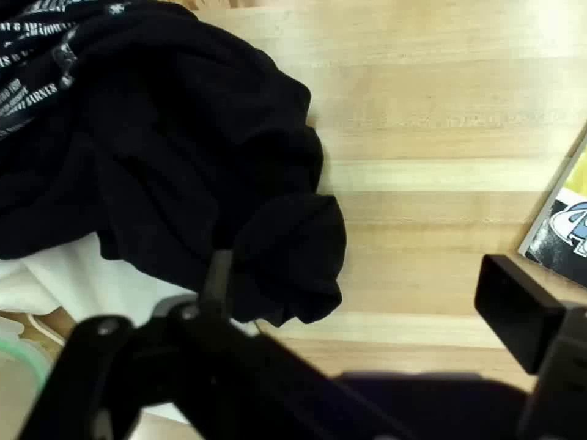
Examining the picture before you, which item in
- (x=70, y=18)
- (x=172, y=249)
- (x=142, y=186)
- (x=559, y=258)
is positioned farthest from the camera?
(x=559, y=258)

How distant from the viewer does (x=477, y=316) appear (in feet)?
1.267

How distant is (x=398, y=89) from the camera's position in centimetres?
37.6

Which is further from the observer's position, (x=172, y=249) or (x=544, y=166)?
(x=544, y=166)

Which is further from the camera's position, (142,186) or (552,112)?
(552,112)

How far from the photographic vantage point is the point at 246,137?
26.8 centimetres

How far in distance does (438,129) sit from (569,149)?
10.3 cm

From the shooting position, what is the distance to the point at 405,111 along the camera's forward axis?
0.377m

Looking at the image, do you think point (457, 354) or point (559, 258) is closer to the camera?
point (559, 258)

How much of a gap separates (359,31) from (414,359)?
0.283m

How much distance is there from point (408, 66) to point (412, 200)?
0.111 meters

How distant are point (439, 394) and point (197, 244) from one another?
197 mm

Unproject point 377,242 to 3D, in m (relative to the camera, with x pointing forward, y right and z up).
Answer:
(0.388, 0.072, -0.020)

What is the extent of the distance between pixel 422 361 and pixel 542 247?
0.443 feet

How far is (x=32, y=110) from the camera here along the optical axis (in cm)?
33.2

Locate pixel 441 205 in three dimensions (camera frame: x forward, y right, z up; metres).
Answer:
(0.381, 0.124, 0.013)

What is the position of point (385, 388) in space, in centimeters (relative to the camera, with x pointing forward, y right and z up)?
(9.2, 1.9, -3.4)

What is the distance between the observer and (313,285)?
1.048ft

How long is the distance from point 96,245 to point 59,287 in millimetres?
46

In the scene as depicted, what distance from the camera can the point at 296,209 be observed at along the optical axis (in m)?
0.295

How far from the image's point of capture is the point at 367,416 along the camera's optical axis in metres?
0.072

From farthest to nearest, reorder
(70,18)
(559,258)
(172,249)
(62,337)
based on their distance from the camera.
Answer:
(62,337), (559,258), (70,18), (172,249)

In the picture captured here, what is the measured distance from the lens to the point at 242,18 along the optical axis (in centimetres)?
38.4
